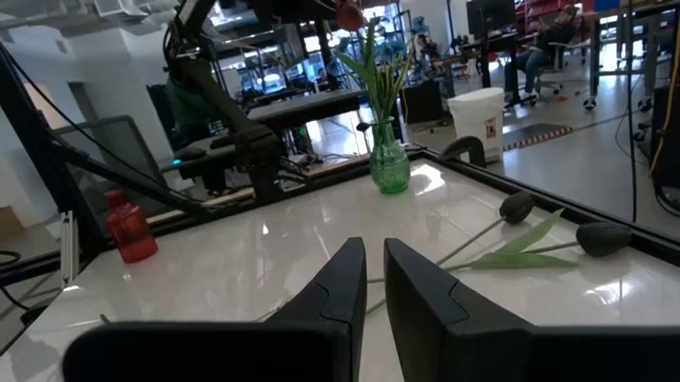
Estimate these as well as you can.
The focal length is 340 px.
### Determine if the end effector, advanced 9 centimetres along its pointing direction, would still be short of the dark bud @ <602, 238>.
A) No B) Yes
B) Yes

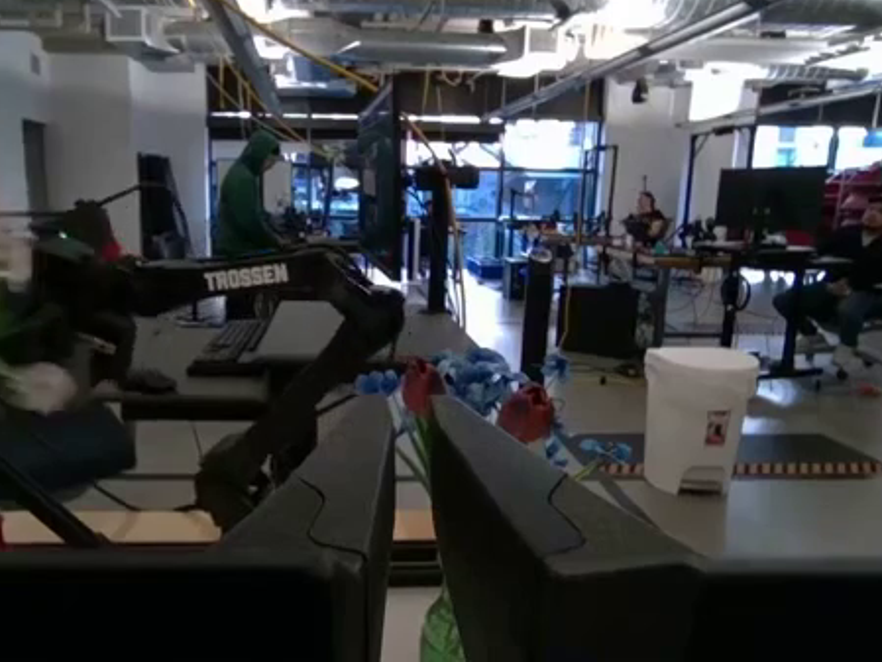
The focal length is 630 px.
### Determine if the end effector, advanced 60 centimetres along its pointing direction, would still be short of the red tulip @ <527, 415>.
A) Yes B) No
B) No

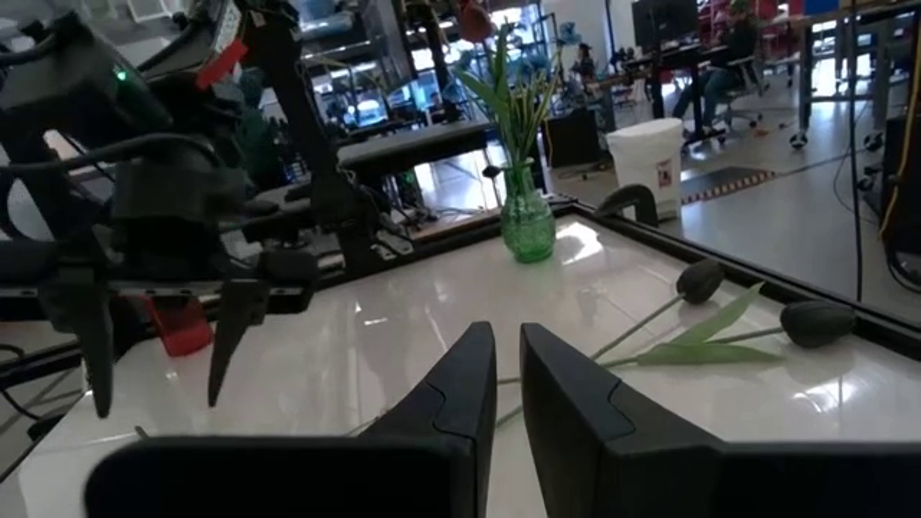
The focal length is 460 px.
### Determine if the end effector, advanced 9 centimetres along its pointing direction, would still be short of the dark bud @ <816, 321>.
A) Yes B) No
A) Yes

